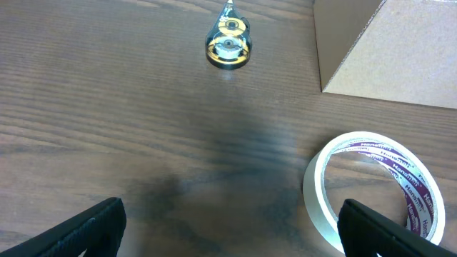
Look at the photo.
Input: In this wrist-cam shot, is the tape roll located at (x=365, y=143) on the left or the right side of the fingers?
Output: right
Input: I need the approach-axis distance from the fingertips to the tape roll located at (x=365, y=143).
Output: roughly 3.5 inches
